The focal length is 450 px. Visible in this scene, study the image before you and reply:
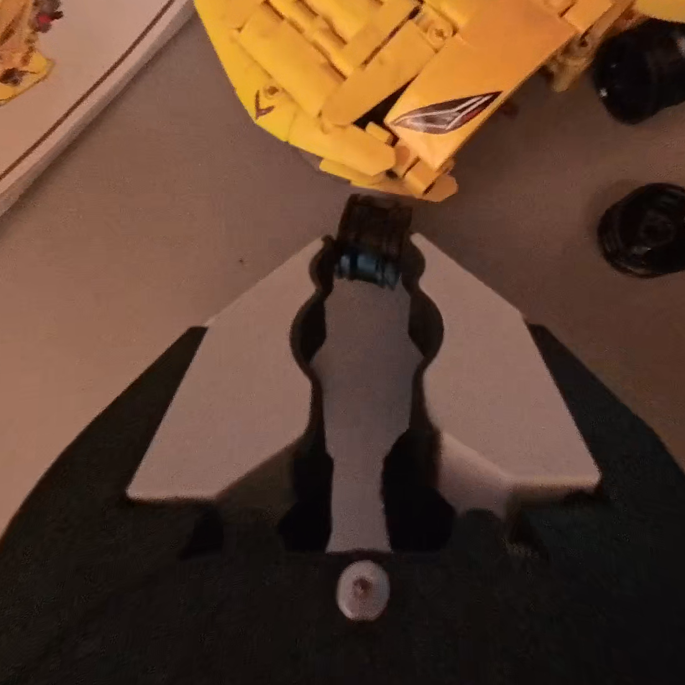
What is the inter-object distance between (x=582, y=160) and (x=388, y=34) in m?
0.09

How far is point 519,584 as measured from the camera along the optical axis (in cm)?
5.3

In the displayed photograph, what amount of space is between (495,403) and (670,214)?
0.378 feet

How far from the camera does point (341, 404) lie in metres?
0.17

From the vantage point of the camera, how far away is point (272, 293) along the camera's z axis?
4.13 inches

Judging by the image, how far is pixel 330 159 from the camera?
0.453 ft

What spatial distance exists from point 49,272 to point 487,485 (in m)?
0.19

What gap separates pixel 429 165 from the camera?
12.8cm

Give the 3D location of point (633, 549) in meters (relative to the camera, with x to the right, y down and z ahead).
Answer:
(0.038, 0.026, 0.059)

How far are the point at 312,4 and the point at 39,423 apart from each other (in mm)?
184

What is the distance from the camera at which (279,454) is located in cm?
7.2

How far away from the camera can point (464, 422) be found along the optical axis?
7.5 cm

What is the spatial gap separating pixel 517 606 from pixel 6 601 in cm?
5.8

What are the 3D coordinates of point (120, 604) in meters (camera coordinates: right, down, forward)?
(-0.024, 0.027, 0.055)

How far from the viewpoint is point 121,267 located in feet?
0.60

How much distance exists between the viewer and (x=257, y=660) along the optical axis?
0.05 meters

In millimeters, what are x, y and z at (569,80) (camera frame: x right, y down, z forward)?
(83, -96, 145)

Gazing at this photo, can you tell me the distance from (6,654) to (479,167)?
0.17 meters
